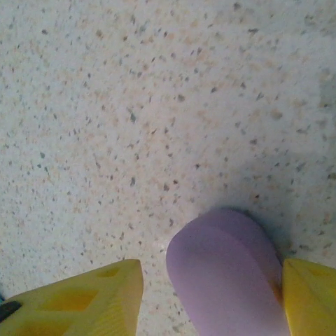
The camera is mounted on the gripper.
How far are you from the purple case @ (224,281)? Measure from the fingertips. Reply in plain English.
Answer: The gap from the gripper tips to the purple case @ (224,281) is around 0.7 cm.
